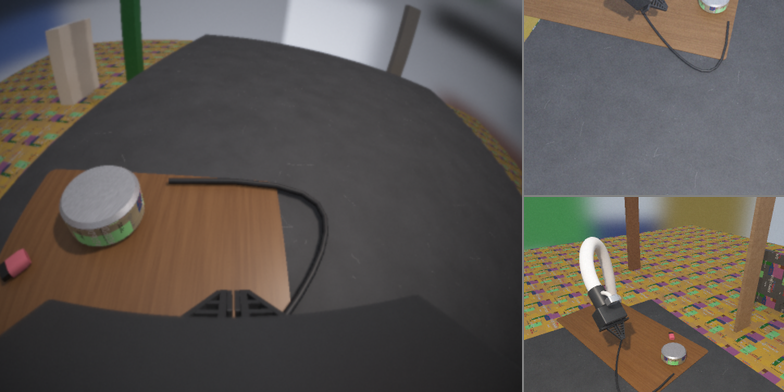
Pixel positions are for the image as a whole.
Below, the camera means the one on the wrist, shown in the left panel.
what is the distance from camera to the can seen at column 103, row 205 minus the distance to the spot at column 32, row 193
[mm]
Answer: about -32 mm
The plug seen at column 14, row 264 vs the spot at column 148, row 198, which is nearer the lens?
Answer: the plug seen at column 14, row 264
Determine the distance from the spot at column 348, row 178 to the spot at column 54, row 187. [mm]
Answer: about 383 mm
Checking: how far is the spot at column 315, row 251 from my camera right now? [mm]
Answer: about 245 mm
